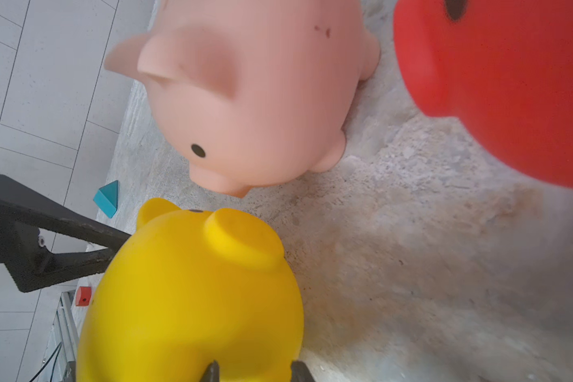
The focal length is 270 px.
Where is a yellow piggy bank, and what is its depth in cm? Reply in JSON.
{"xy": [198, 299], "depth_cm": 10.0}
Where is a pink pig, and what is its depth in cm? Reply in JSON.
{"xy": [255, 54], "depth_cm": 10.2}
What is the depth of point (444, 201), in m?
0.120
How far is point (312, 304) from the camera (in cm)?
15.8
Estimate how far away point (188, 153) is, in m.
0.136
